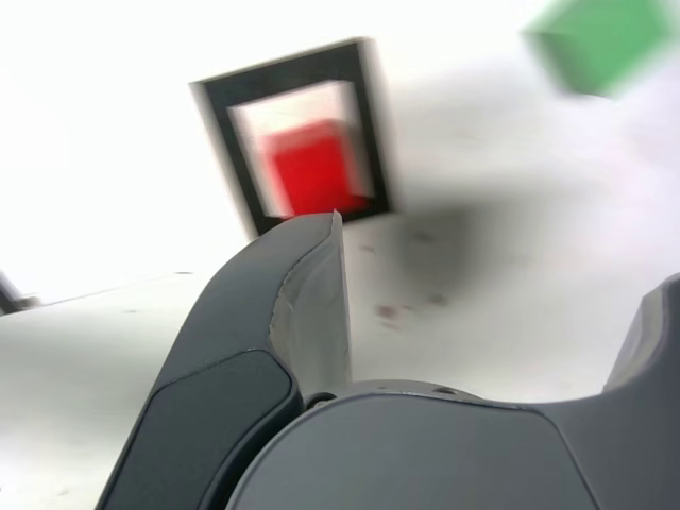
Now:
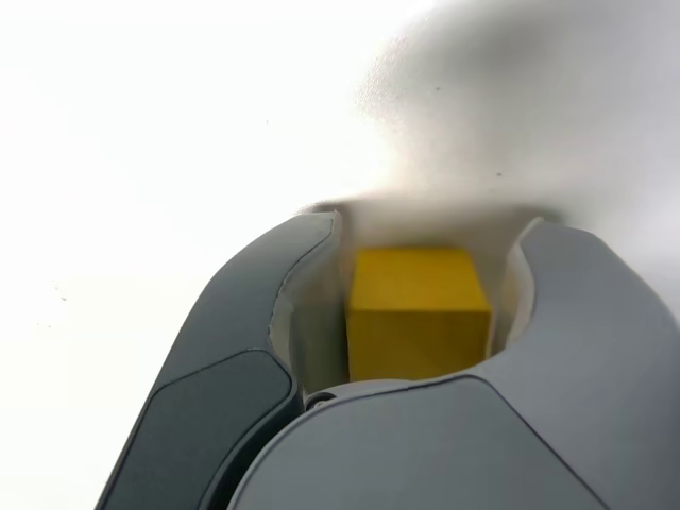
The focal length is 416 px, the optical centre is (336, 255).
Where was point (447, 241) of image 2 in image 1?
out of view
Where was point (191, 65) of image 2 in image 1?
out of view
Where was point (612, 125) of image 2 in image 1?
out of view
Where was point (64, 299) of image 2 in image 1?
out of view
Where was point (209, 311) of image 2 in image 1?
on the gripper
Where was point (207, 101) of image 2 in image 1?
out of view
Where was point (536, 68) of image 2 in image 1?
out of view
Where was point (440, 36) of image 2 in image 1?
out of view
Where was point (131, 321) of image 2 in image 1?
out of view
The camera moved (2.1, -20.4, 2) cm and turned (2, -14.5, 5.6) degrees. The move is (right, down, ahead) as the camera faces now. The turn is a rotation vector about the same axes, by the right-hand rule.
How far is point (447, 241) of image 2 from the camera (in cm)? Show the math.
Match in image 1: out of view, so can't triangulate
Estimated depth ~ 14.7 cm
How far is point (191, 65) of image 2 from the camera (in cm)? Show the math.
Match in image 1: out of view, so can't triangulate
Estimated depth ~ 12.9 cm
